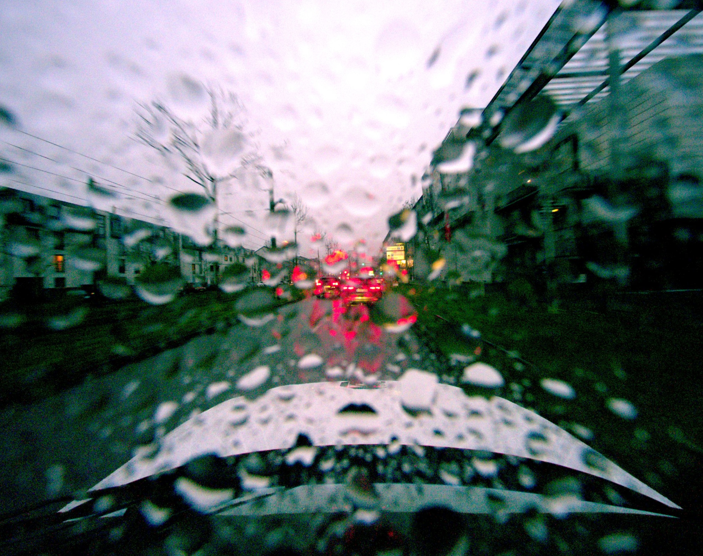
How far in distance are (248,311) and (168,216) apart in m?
19.0

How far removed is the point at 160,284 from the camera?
52.5 m

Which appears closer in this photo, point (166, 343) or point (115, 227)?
point (166, 343)

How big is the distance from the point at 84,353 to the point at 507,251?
34575 mm

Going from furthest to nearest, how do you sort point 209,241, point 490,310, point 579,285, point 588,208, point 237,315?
point 588,208
point 579,285
point 209,241
point 237,315
point 490,310

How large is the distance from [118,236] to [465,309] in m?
51.9

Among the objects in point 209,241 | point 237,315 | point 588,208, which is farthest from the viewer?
point 588,208

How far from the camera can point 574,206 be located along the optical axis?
1863 centimetres

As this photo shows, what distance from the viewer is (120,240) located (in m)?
44.3

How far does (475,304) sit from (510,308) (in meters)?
1.61

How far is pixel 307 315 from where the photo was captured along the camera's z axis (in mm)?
11378

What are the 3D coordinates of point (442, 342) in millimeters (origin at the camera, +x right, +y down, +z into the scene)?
(1899, 1322, 5721)

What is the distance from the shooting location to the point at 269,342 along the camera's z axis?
6738 millimetres

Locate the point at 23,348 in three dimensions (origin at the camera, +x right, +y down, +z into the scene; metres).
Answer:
(-6.64, 1.41, 5.84)

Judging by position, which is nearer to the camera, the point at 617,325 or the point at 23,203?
the point at 617,325

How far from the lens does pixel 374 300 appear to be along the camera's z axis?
11887 millimetres

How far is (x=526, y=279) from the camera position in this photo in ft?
69.8

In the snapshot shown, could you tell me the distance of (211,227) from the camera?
36.7 feet

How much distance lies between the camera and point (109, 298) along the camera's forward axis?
29903 millimetres

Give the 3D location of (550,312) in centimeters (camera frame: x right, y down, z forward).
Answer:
(635, 107, 869)

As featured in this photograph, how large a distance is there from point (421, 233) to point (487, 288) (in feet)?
24.7

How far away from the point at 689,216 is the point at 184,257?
70.4 m
